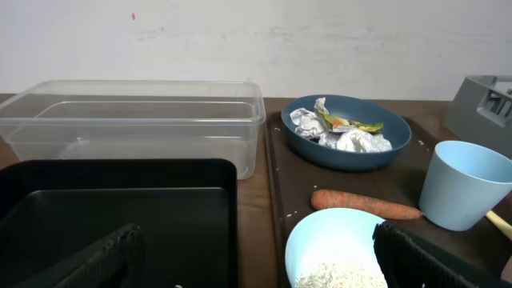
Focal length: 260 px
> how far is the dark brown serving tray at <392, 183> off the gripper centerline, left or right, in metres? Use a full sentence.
Measured sideways from the fingers, the position of the dark brown serving tray at <392, 183> is 0.189 metres right.
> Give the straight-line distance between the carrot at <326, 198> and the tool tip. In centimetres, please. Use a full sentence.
The carrot at <326, 198> is located 22.7 centimetres from the end effector's fingertips.
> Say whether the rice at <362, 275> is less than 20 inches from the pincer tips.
Yes
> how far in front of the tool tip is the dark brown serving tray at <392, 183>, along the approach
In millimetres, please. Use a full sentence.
Projected onto the approach axis, the distance from the fingertips to the dark brown serving tray at <392, 183> comes to 232 millimetres.
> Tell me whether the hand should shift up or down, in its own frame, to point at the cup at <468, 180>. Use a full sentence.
To aim directly at the cup at <468, 180>, the end effector must shift, in its own frame, down.
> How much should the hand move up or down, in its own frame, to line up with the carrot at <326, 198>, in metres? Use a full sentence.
The up/down offset of the carrot at <326, 198> from the tool axis, in the gripper's own frame, is 0.119 metres down.
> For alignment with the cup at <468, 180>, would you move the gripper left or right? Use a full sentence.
Relative to the end effector, the cup at <468, 180> falls on the right.
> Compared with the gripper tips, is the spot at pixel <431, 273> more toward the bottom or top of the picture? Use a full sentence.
The spot at pixel <431, 273> is closer to the bottom edge than the gripper tips.
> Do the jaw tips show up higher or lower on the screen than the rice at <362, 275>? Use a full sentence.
The jaw tips are higher in the photo.
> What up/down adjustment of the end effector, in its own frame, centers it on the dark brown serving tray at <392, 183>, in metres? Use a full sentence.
The TCP, moving up or down in the end effector's frame to center on the dark brown serving tray at <392, 183>, needs to go 0.137 metres down.
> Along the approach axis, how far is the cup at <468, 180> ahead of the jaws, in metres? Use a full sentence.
Counting only the direction the gripper points, the cup at <468, 180> is ahead of the jaw tips by 0.141 metres.
